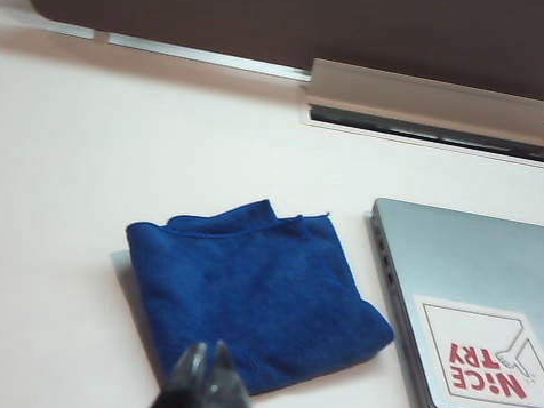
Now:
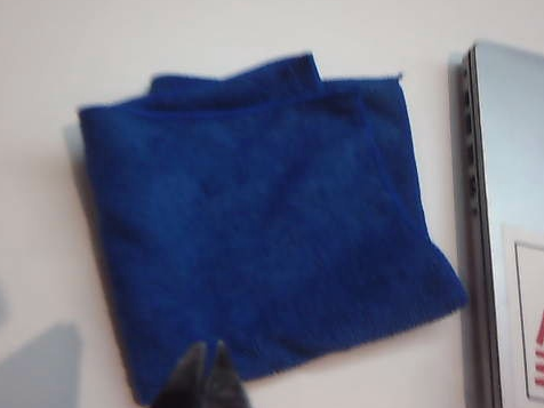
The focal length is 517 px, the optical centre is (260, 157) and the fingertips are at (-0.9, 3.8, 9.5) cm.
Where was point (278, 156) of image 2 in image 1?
[254, 260]
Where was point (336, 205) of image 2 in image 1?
[297, 287]
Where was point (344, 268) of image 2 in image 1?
[307, 319]
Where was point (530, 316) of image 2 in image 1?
[442, 345]
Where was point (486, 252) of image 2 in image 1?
[404, 311]
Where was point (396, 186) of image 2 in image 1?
[337, 277]
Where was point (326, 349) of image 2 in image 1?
[301, 365]
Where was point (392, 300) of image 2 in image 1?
[342, 333]
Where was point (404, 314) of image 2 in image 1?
[351, 341]
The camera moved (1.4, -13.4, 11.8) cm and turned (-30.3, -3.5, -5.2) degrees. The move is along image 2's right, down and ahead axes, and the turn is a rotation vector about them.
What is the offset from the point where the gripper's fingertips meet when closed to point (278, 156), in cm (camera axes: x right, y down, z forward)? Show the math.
Same point in image 1: (254, 260)
Lens distortion: small
Corrected for the turn = (254, 260) rotated by (30.3, 3.5, 5.2) degrees = (290, -21)
Shift in y = -21 - 156 = -177 px
Pixels from centre = -21 - 157 = -178 px
Depth = (focal length · move down - pixels from centre · move ahead) / shift = (517 · (-13.4) - (-178) · 11.8) / (-177) = (-6927.8 - (-2100.4)) / (-177) = -4827.4 / (-177) = 27.3 cm
Right of the camera = (x - centre x) · depth / focal length = (278 - 260) · 27.3 / 517 = 1.0 cm
Down from the camera = (y - centre y) · depth / focal length = (156 - 157) · 27.3 / 517 = -0.1 cm
Offset = (right, down, depth) - fingertips = (1.0, -0.1, 27.3) - (-0.9, 3.8, 9.5) = (1.9, -3.9, 17.8) cm
Would closing now pinch that exact spot? no
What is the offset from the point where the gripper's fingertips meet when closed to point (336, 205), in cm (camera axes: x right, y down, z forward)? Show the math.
Same point in image 1: (297, 287)
Lens distortion: small
Corrected for the turn = (297, 287) rotated by (30.3, 3.5, 5.2) degrees = (331, 12)
Shift in y = 12 - 205 = -193 px
Pixels from centre = 12 - 157 = -145 px
Depth = (focal length · move down - pixels from centre · move ahead) / shift = (517 · (-13.4) - (-145) · 11.8) / (-193) = (-6927.8 - (-1711)) / (-193) = -5216.8 / (-193) = 27.0 cm
Right of the camera = (x - centre x) · depth / focal length = (336 - 260) · 27.0 / 517 = 4.0 cm
Down from the camera = (y - centre y) · depth / focal length = (205 - 157) · 27.0 / 517 = 2.5 cm
Offset = (right, down, depth) - fingertips = (4.0, 2.5, 27.0) - (-0.9, 3.8, 9.5) = (4.9, -1.3, 17.5) cm
Would closing now pinch that exact spot? no
